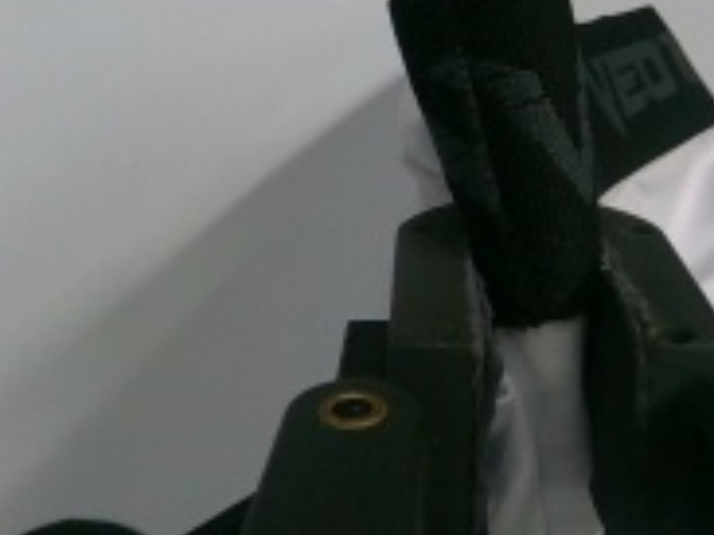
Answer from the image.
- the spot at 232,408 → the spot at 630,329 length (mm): 107
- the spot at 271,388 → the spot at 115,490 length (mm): 34
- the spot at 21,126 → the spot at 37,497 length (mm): 86
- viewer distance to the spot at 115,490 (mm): 158
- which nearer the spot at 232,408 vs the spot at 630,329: spot at 630,329
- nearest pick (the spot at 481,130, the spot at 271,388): spot at 481,130
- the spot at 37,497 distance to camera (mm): 155
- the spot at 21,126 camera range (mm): 198
